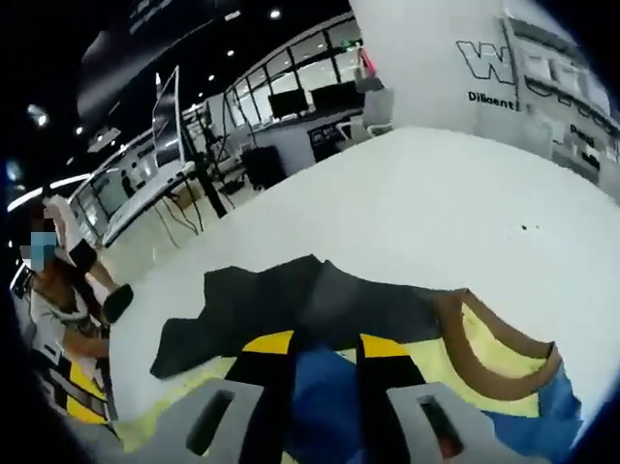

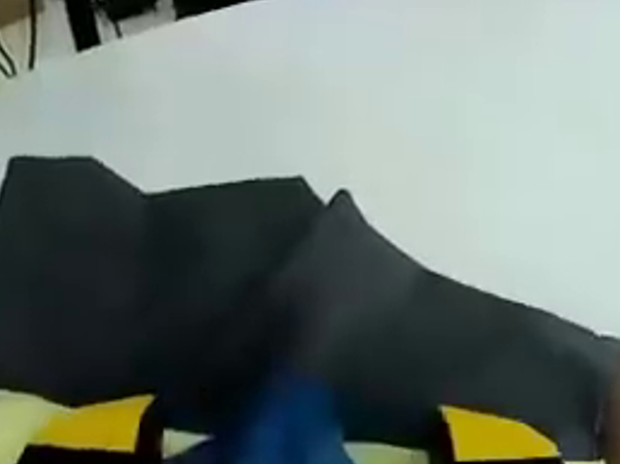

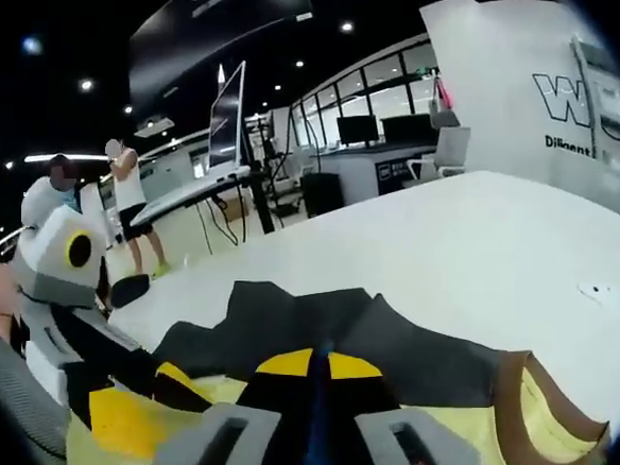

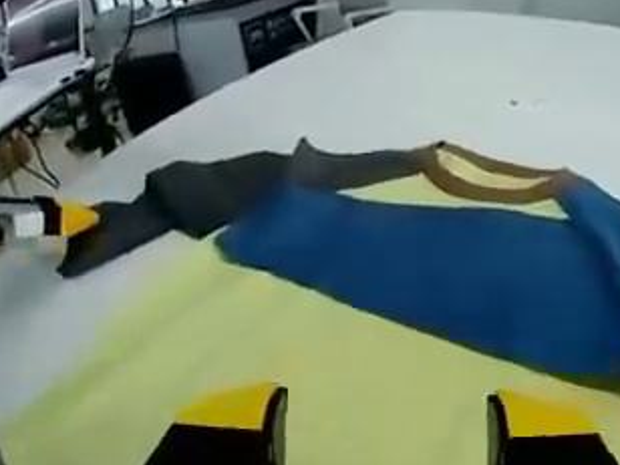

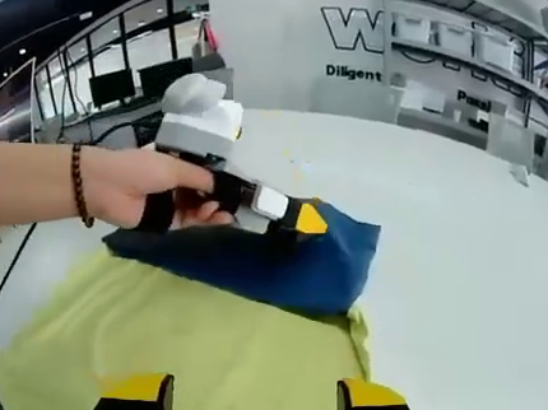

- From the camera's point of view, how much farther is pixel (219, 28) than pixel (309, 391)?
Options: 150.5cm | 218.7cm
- 218.7cm
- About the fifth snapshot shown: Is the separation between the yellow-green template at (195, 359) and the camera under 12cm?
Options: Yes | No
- No
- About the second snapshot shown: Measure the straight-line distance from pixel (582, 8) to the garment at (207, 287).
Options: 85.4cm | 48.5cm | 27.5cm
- 48.5cm
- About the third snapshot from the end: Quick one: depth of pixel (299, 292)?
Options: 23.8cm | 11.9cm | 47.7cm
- 23.8cm
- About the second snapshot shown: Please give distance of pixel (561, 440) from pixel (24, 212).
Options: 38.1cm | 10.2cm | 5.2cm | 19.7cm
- 19.7cm
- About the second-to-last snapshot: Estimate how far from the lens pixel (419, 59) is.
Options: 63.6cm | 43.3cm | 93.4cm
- 63.6cm
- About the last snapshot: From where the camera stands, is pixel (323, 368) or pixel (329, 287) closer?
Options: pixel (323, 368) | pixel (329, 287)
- pixel (323, 368)
